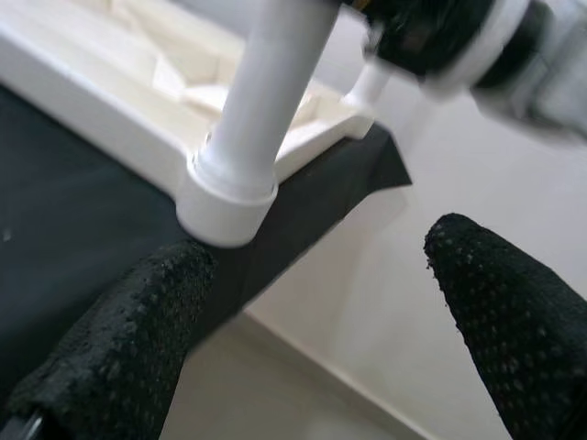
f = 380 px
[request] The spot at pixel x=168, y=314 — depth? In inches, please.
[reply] 2.9
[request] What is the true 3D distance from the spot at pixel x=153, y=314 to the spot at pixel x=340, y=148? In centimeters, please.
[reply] 43.6
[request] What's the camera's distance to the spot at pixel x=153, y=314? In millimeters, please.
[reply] 68
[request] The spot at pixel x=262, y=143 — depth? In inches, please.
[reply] 8.9
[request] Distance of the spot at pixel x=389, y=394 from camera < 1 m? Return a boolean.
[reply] true
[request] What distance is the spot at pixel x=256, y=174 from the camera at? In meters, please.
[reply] 0.237
